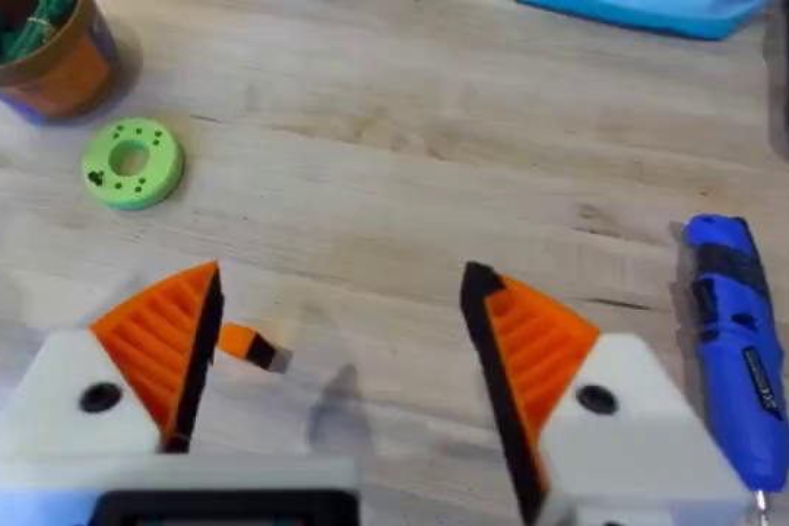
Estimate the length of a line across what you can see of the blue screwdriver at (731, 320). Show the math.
Real span ≈ 20.1 cm
Edges: (712, 215), (763, 491)
Span in the image = √((763 − 712)² + (491 − 215)²) = 281 px
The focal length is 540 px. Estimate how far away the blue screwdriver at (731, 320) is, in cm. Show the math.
Depth = focal length × real span / span in the image = 540 × 20.1 / 281 = 38.6 cm
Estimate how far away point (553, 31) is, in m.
0.53
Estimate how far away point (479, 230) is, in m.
0.47
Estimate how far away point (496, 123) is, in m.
0.50
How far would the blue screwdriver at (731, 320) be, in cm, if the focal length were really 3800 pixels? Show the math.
Depth = focal length × real span / span in the image = 3800 × 20.1 / 281 = 271.8 cm
